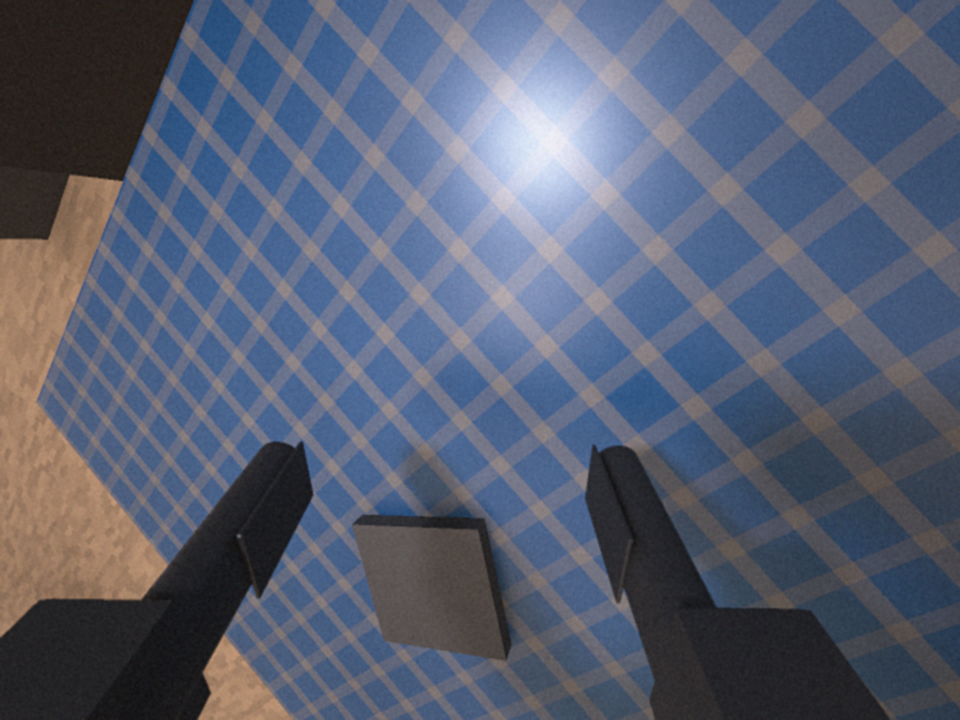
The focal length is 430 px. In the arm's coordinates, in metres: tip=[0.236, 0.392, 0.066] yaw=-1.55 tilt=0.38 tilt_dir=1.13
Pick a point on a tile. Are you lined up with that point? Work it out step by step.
Tile: pixel (434, 583)
Going straight down, the gripper lands at: (497, 413)
Offset right in the image ≈ -0.026 m
Offset up in the image ≈ -0.083 m
Image right, in the arm's axes = (cos(yaw), sin(yaw)) = (cos(-1.55), sin(-1.55)) = (0.021, -1.000)
Image up, in the arm's axes = (-sin(yaw), cos(yaw)) = (1.000, 0.021)
Move = offset right × image right + offset up × image up = -0.026 × (0.021, -1.000) + (-0.083) × (1.000, 0.021) = (-0.084, 0.024) m
Goal = tip + move = (0.236, 0.392) + (-0.084, 0.024) = (0.152, 0.416) m
Distance to move = √((-0.084)² + 0.024²) = 0.087 m
Lined up (within 0.02 m)? 0.087 ≥ 0.02, so no
